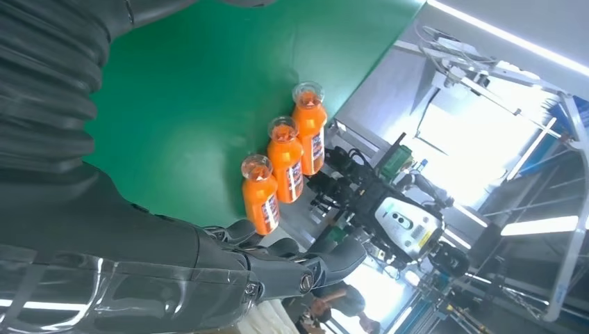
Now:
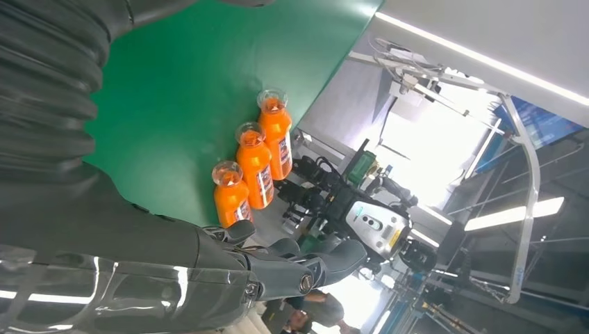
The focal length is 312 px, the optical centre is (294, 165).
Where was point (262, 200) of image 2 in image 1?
[291, 195]
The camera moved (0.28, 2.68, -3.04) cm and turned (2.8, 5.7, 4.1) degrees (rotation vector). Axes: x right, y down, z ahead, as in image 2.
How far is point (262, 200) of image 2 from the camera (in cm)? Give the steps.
In image 1: (291, 195)
Lens distortion: small
Without the rotation = (291, 195) rotated by (-2.8, -5.7, -4.1) degrees = (262, 212)
Parallax in y = 212 - 200 = 12 px
Pixels from centre = 212 - 165 = 47 px
Depth = (focal length × move down - pixels from centre × move ahead) / parallax = (312 × 2.68 - 47 × (-3.04)) / 12 = (836.16 - (-142.88)) / 12 = 979.04 / 12 = 81.6 cm
